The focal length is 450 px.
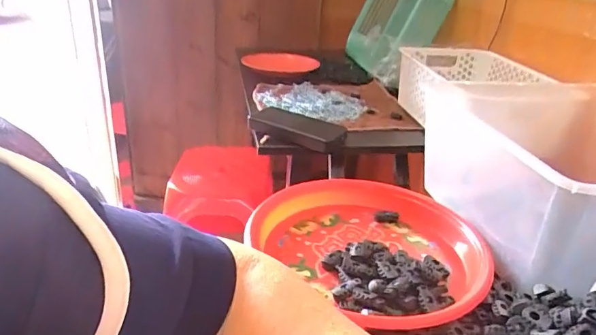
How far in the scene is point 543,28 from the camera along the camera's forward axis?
0.889 m

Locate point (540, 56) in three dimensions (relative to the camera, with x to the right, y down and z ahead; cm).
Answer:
(51.0, -23.4, 95.0)

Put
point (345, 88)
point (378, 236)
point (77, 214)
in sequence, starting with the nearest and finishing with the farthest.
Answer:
1. point (77, 214)
2. point (378, 236)
3. point (345, 88)

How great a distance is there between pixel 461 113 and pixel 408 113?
1.060 feet

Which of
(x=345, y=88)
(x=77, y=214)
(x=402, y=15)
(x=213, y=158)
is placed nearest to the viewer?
(x=77, y=214)

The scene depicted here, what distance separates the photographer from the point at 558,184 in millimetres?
345

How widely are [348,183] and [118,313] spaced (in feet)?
1.280

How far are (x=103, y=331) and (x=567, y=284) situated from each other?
36.2 centimetres

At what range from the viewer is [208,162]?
4.993 feet

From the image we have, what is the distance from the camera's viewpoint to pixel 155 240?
229 mm

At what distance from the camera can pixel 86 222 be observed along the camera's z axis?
195 mm

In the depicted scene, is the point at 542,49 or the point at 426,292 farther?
the point at 542,49

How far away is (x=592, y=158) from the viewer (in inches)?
25.27

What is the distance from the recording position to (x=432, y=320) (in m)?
0.358

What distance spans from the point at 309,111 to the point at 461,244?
0.439 metres

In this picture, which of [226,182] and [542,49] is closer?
[542,49]

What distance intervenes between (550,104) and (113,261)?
65.2cm

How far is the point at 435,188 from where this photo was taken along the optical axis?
2.081 feet

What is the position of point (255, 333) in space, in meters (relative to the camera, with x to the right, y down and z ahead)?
(-0.021, 0.081, 0.220)

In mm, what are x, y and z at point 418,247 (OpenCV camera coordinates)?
(132, 87, 493)

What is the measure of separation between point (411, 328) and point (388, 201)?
0.695 feet

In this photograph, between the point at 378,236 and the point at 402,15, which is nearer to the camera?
the point at 378,236

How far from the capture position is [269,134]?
0.747 metres
